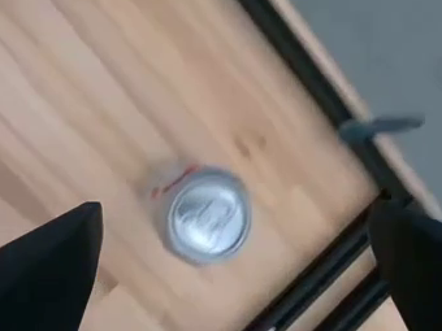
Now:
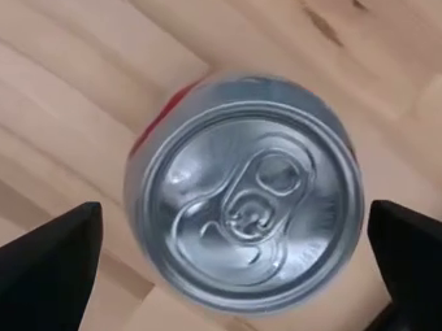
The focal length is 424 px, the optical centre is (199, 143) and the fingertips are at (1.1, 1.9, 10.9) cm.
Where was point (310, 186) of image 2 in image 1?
[237, 212]
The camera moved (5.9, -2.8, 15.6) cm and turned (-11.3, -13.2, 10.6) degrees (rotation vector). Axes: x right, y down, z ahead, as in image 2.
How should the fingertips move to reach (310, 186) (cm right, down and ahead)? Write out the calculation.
Match in image 1: (237, 212)
Lens distortion: small
Without the rotation = (237, 212) rotated by (11.3, 13.2, -10.6) degrees = (343, 111)
Disparity in y = 111 − 186 = -75 px
Pixels from centre = 111 − 143 = -32 px
Depth = (focal length × move down − pixels from centre × move ahead) ÷ disparity = (424 × (-2.8) − (-32) × 15.6) ÷ (-75) = (-1187.2 − (-499.2)) ÷ (-75) = -688 ÷ (-75) = 9.2 cm
Right of the camera = (x − centre x) × depth ÷ focal length = (310 − 199) × 9.2 ÷ 424 = 2.4 cm
Down from the camera = (y − centre y) × depth ÷ focal length = (186 − 143) × 9.2 ÷ 424 = 0.9 cm
From the fingertips = (right, down, depth) − fingertips = (2.4, 0.9, 9.2) − (1.1, 1.9, 10.9) = (1.3, -1.0, -1.7) cm
Between the fingers? maybe
